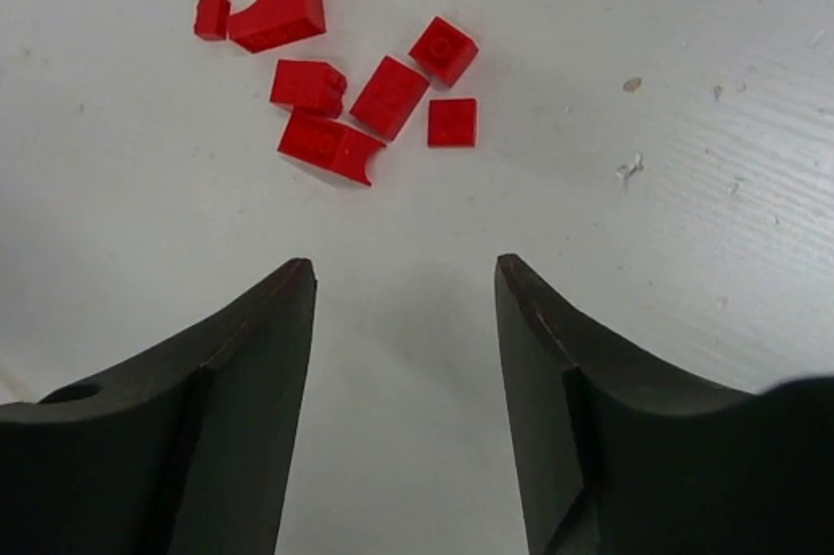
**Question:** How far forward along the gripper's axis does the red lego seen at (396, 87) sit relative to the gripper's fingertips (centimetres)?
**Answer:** about 8.0 cm

